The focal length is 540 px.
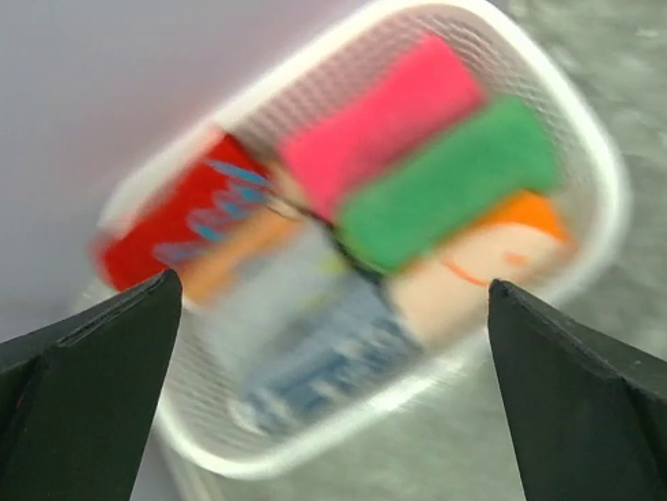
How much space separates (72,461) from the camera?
0.097 m

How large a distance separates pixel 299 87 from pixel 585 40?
232 mm

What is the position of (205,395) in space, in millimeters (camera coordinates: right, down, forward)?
(-96, 109, 411)

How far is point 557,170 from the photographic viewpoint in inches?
14.06

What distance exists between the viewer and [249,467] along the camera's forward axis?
36.5cm

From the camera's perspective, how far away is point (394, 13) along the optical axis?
0.379 m

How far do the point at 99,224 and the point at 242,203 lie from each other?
0.442ft

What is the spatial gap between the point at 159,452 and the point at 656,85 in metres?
0.515

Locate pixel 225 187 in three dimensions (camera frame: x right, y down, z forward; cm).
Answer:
(-7.7, -4.6, 38.8)

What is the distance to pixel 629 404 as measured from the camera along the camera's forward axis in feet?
0.238

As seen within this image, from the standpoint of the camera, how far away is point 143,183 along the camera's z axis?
0.423 metres

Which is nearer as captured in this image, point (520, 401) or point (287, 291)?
point (520, 401)

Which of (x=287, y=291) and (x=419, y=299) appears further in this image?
(x=287, y=291)

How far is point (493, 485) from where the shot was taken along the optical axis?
0.396m

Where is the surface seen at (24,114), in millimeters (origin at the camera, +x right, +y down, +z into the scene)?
(-179, -79, 311)

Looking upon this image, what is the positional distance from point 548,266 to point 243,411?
0.238m

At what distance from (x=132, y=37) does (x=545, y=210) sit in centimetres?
27.7

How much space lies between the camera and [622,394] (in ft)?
0.245

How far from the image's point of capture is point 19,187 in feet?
1.192

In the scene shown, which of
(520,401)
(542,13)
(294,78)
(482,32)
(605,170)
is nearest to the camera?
(520,401)

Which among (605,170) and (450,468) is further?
(450,468)

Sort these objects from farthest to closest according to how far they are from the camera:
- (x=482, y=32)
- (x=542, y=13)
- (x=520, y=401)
(x=542, y=13) → (x=482, y=32) → (x=520, y=401)

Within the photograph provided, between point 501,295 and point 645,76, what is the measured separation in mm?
356
